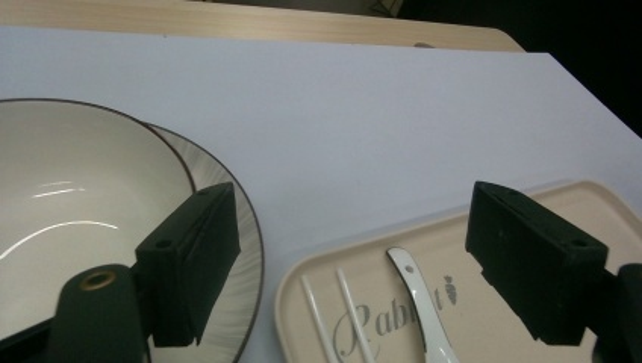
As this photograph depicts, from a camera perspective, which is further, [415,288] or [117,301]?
[415,288]

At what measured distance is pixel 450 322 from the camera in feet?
0.702

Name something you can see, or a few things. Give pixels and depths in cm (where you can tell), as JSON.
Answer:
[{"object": "white spoon", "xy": [421, 304], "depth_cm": 20.2}, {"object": "matching plate", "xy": [247, 250]}, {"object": "white dark-rimmed bowl", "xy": [61, 220], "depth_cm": 17.8}]

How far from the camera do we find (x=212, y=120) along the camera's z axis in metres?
0.257

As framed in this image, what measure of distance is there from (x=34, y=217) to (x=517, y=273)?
0.221 metres

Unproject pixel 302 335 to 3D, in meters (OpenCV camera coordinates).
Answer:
(-0.011, 0.085, 0.182)

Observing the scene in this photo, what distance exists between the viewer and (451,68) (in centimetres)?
42.2

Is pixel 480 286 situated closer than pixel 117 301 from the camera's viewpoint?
No

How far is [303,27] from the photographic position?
413 millimetres

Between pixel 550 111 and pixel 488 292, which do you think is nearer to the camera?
pixel 488 292

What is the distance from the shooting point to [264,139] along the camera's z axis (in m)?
0.261

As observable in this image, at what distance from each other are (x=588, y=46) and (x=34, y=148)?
4.187 feet

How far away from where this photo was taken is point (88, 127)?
14.6 cm

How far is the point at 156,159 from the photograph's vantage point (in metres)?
0.149

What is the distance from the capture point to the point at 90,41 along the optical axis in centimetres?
26.5

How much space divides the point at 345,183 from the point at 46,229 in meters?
0.189

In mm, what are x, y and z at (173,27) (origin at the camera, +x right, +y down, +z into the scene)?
(-154, -160, 339)

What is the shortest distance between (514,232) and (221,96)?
249 mm
